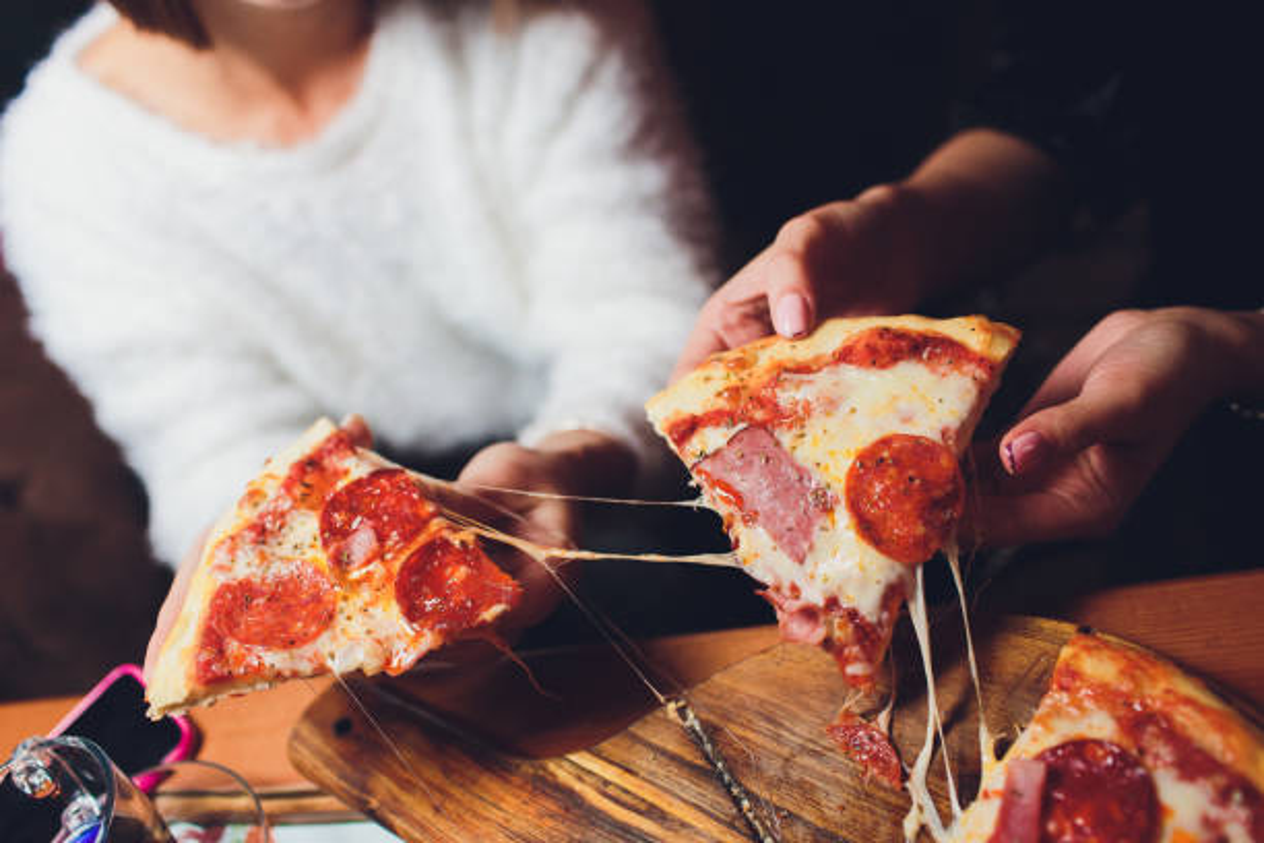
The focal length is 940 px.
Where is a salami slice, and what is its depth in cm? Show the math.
Position in the image: (767, 488)
Edge pixels: (723, 447), (814, 534)
Span in pixels = sqrt((814 - 723)^2 + (534 - 447)^2) = 126 px
Actual span ≈ 4.7 cm
Distance = focal length * actual span / span in pixels = 940 * 4.7 / 126 = 35.1 cm
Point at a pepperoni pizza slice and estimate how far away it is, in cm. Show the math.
Position in the image: (323, 579)
Edge pixels: (158, 658), (463, 529)
Span in pixels = sqrt((463 - 158)^2 + (658 - 529)^2) = 331 px
Actual span ≈ 12.7 cm
Distance = focal length * actual span / span in pixels = 940 * 12.7 / 331 = 36.1 cm
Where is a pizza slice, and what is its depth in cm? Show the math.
Position in the image: (837, 461)
Edge pixels: (783, 635), (895, 317)
Span in pixels = sqrt((895 - 783)^2 + (635 - 317)^2) = 337 px
Actual span ≈ 12.4 cm
Distance = focal length * actual span / span in pixels = 940 * 12.4 / 337 = 34.6 cm
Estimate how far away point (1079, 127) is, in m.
0.51
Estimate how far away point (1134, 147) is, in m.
0.50
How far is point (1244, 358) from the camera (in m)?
0.40
